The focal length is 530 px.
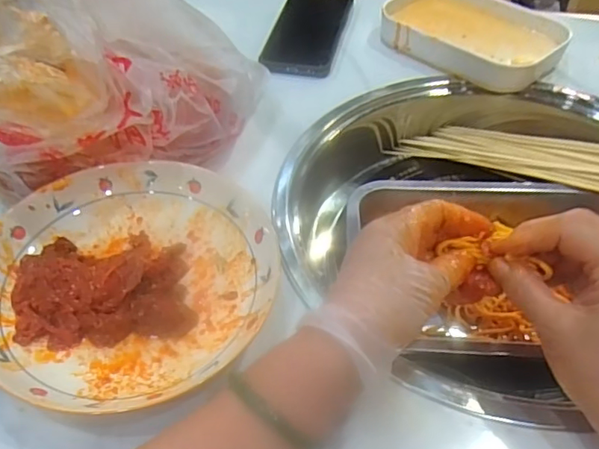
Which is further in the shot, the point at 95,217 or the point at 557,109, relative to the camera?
the point at 557,109

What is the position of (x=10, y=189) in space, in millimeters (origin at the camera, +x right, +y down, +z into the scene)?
(-259, -30, 462)

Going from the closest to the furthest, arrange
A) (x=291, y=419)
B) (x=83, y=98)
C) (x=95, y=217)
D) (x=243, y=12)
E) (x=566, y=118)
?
1. (x=291, y=419)
2. (x=83, y=98)
3. (x=95, y=217)
4. (x=566, y=118)
5. (x=243, y=12)

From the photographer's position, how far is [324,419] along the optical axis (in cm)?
28.7

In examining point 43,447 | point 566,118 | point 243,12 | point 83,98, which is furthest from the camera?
point 243,12

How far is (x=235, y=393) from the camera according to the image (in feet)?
0.943

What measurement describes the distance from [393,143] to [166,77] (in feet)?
0.958

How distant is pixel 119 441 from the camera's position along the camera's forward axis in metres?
0.332

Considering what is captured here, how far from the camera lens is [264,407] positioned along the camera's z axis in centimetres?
28.1

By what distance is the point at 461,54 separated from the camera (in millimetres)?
609

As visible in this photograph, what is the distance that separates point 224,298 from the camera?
398mm

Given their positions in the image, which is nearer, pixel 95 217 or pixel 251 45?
pixel 95 217

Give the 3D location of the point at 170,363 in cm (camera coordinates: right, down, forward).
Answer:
(-9.2, 9.9, 35.7)

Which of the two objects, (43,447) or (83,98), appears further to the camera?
(83,98)

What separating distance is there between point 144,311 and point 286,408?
14.3cm

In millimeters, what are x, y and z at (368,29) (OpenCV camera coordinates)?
(77, -227, 699)

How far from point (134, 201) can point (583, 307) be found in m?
0.343

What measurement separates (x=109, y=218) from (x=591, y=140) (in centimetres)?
48.3

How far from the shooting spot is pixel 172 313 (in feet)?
1.246

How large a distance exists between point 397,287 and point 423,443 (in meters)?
0.107

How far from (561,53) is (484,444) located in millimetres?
466

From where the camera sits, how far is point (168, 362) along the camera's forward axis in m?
0.359

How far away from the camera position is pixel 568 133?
60.4 cm
